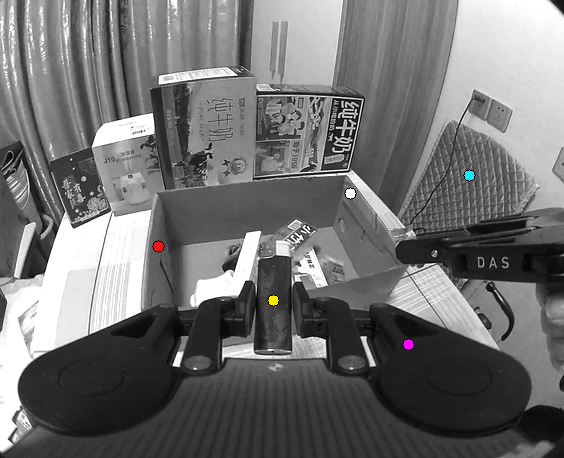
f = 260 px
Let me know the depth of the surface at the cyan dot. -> 697 mm.
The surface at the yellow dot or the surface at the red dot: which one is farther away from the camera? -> The surface at the red dot.
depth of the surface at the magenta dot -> 63 mm.
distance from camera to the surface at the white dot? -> 437 mm.
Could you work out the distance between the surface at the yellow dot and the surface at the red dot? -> 258 mm.
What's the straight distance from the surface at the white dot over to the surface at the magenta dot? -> 395 mm.
